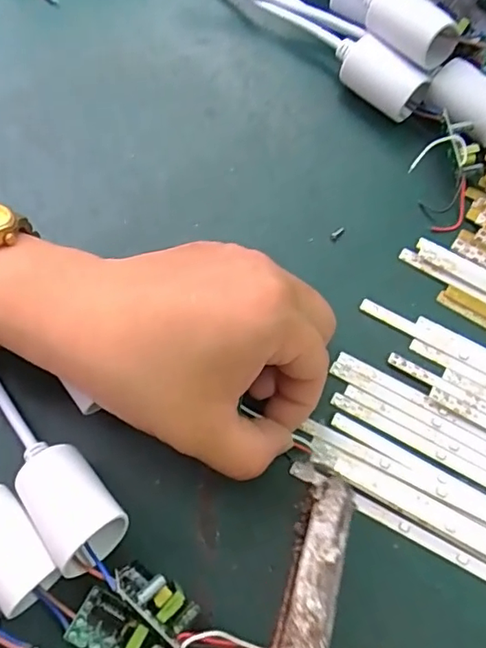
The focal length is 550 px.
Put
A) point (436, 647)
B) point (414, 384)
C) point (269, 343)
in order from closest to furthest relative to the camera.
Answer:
point (269, 343), point (436, 647), point (414, 384)

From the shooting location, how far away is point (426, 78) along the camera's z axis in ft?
0.919

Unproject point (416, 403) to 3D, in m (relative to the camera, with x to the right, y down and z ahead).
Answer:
(0.077, 0.035, 0.247)

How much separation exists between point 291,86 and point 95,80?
11.6 cm

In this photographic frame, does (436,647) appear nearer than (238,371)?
No

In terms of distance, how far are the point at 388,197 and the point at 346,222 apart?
2.7 cm

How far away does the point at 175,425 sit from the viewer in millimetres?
193

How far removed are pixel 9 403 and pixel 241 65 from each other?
0.742 feet

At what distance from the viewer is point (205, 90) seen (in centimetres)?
30.9

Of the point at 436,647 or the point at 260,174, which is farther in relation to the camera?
the point at 260,174

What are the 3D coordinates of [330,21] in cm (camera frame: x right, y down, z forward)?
(5.0, -17.3, 31.2)

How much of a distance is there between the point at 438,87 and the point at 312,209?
9.0 centimetres

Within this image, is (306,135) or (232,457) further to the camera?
(306,135)

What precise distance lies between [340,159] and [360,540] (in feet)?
0.626

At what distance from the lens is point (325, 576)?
17.0 centimetres

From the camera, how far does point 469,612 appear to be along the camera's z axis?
219mm

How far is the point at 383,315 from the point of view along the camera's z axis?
0.262 metres

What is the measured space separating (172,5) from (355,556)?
1.073 feet

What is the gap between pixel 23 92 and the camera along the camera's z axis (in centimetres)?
32.5

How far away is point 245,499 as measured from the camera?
23.6 cm

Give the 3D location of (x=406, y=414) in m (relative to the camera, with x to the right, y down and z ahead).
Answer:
(0.072, 0.040, 0.246)

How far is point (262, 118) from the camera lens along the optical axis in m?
0.305

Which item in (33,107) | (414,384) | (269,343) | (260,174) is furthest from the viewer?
(33,107)
